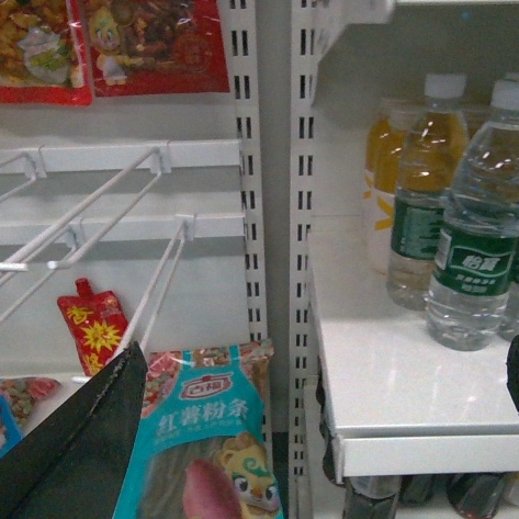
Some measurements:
Does the colourful packet at x=156, y=41 sit on the left-hand side of the gripper in this picture? Yes
What vertical jog, in the gripper frame, puts the fingertips in line with the colourful packet at x=156, y=41, in metres? Count down as positive. -0.038
